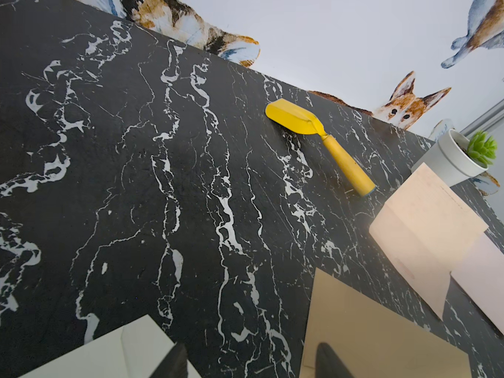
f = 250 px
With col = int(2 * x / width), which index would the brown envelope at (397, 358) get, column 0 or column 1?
column 1

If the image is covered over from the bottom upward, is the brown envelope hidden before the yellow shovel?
yes

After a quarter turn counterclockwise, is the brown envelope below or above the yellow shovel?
above

